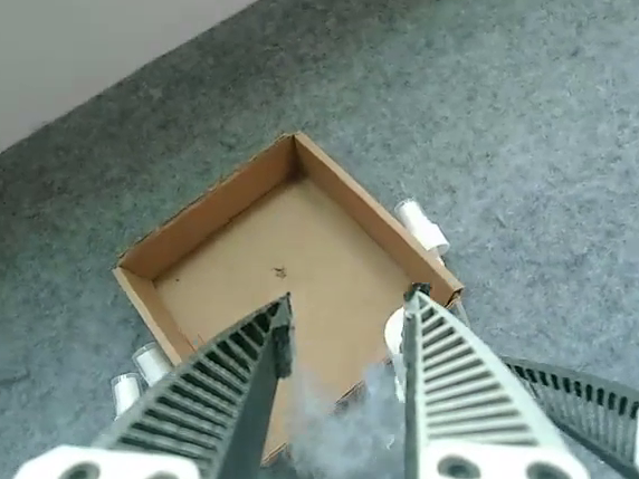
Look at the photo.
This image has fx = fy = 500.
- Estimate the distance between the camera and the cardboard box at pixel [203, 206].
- about 33.4 centimeters
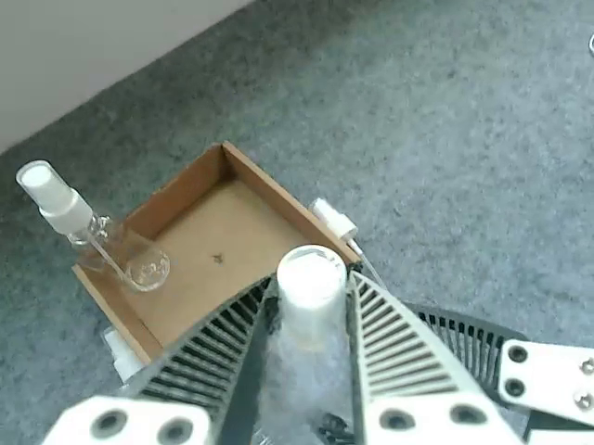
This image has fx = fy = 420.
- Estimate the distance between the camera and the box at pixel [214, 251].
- about 34.8 centimeters
